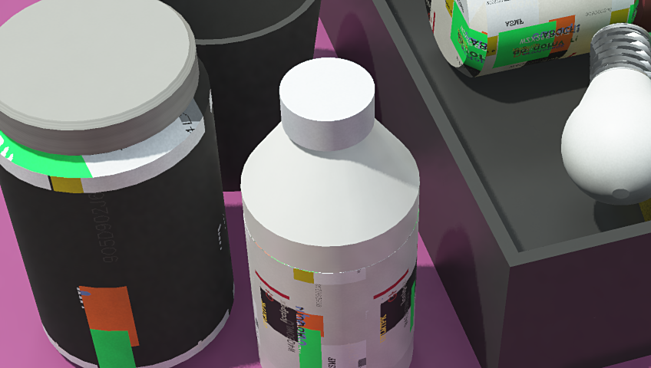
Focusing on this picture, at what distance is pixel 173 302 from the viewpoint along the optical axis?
1.510ft

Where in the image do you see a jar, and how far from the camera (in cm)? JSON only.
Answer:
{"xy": [114, 180], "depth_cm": 40.8}

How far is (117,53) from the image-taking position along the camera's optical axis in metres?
0.416

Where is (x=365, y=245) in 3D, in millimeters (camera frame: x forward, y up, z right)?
(412, -20, 13)

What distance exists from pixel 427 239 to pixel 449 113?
0.082 meters

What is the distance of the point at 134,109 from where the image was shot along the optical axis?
39.8 centimetres

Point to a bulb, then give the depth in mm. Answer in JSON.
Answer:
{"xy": [613, 119], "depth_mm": 480}

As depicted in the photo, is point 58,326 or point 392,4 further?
point 392,4

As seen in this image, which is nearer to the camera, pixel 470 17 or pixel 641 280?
pixel 641 280

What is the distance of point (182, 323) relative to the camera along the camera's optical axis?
1.545 ft

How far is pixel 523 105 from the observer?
58.5 cm

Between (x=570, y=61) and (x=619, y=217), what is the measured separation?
10.1cm

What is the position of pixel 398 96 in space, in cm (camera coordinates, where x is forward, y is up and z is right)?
(51.9, 3.6, 3.0)

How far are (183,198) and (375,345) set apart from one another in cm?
8.7

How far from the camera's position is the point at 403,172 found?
420 millimetres

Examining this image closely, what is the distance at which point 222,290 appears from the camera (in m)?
0.485

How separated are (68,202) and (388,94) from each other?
0.557 ft

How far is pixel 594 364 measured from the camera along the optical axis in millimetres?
483

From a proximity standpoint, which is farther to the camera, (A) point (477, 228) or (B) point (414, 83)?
(B) point (414, 83)
